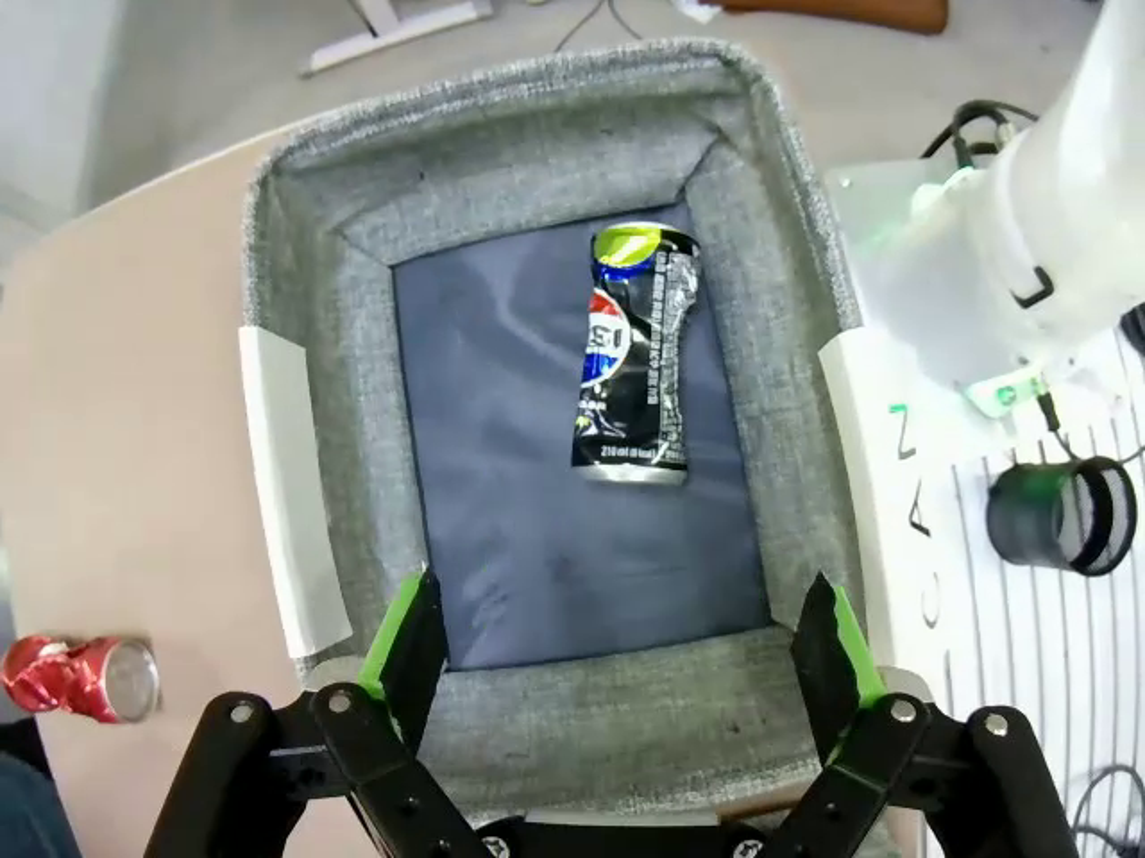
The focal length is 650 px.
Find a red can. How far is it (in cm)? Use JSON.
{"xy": [79, 678], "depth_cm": 28.8}
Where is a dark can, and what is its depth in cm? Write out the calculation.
Position in the image: (632, 351)
Edges: (627, 481), (646, 222)
Size in the image = sqrt((646 - 627)^2 + (481 - 222)^2) = 260 px
Physical size ≈ 11.0 cm
Depth = focal length * physical size / size in the image = 650 * 11.0 / 260 = 27.5 cm
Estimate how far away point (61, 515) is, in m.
0.35
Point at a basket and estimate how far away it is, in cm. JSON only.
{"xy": [537, 109], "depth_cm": 25.1}
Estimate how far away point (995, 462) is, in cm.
42.6
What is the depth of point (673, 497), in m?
0.30
